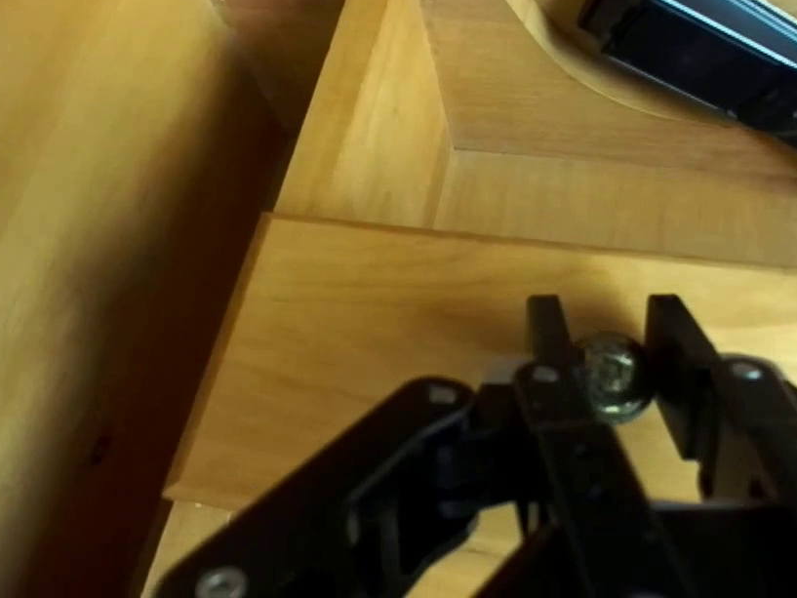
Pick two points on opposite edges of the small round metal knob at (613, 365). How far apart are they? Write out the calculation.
Real size ≈ 2.0 cm
Opposite edges: (606, 332), (626, 421)
Size in pixels = √((626 − 606)² + (421 − 332)²) = 91 px
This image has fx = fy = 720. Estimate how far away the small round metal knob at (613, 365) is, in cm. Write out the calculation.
Depth = focal length × real size ÷ size in pixels = 720 × 2.0 ÷ 91 = 15.8 cm
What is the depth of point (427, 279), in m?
0.19
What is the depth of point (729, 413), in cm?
11.5
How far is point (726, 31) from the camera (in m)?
0.28
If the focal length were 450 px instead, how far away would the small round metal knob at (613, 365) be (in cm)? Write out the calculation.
Depth = focal length × real size ÷ size in pixels = 450 × 2.0 ÷ 91 = 9.9 cm
